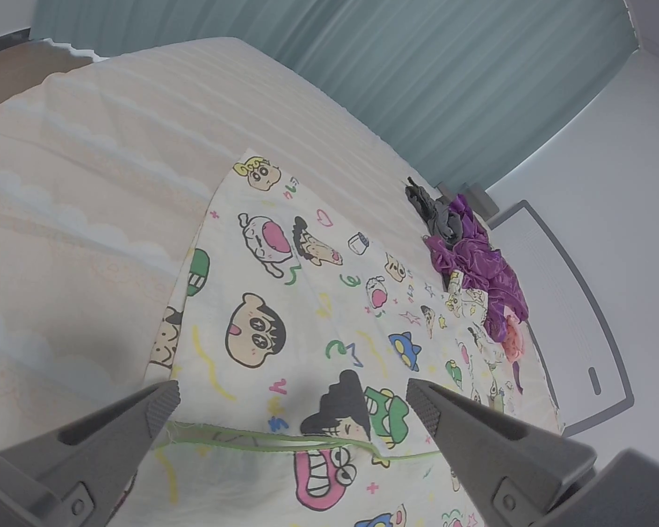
Input: Compute the depth of point x=70, y=328 in camera coordinates. Reply in plain English.
Output: About 2.8 inches from the camera.
Input: need distance point x=70, y=328 to point x=211, y=238
Reply in plain English.
Output: Looks like 4.0 inches.
Input: Give me the depth of point x=104, y=275. Reply in plain English.
Output: Looks like 3.7 inches.
Input: At what distance from the camera does point x=163, y=349 appear? Reply in plain English.
Output: About 3.8 inches from the camera.
Input: Quick check: how far is point x=447, y=84 from point x=104, y=275? Reply in plain English.
Output: Around 67.2 inches, point to point.
Input: How far is point x=125, y=163 located from point x=231, y=479? Reply in plain English.
Output: Estimated: 8.4 inches.
Input: Where along the depth axis is point x=211, y=238, counting from the camera? Reply in plain English.
Output: Point x=211, y=238 sits about 5.9 inches away.
